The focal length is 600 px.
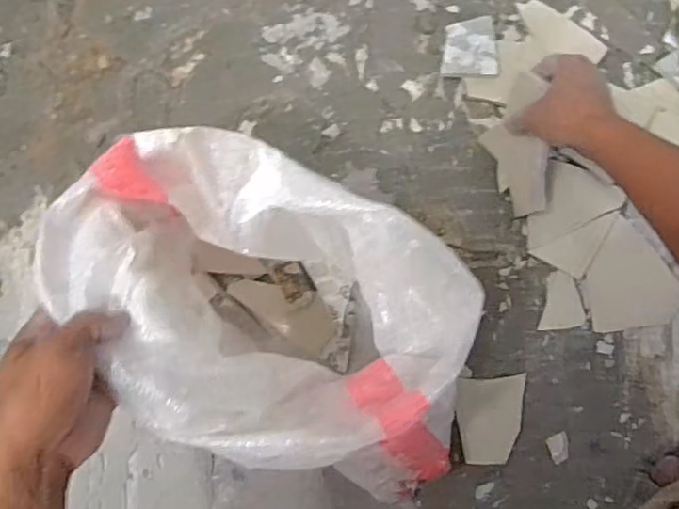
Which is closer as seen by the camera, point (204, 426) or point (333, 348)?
point (204, 426)

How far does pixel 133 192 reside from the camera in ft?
1.54

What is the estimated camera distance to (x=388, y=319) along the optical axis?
0.60 metres

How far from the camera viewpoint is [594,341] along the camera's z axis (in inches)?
26.21

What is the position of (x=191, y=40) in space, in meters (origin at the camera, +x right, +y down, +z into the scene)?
(-0.190, -0.281, 0.841)

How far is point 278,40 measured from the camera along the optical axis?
805 mm

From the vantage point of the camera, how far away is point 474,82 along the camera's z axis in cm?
72.8

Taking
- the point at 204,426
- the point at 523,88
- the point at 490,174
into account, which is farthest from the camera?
the point at 490,174

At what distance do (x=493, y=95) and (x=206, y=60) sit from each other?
38.0 cm

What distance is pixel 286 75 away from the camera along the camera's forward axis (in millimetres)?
799

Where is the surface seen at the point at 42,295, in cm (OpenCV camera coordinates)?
(-20.1, 3.0, 44.2)

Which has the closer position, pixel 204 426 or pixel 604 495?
pixel 204 426

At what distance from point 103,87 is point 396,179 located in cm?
42.0

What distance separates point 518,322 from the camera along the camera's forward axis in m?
0.69

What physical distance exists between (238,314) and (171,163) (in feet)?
0.96

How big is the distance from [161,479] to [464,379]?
40.3cm

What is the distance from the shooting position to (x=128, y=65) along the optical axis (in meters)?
0.85

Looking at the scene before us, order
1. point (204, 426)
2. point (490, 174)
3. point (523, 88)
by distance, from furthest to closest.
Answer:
point (490, 174) > point (523, 88) > point (204, 426)

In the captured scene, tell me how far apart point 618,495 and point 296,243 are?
457mm

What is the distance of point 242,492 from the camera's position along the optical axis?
2.465 feet

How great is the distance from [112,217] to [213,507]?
0.44 metres

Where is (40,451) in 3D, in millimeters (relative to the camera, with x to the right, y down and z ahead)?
(-178, 120, 383)

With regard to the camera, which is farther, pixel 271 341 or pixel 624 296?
pixel 271 341
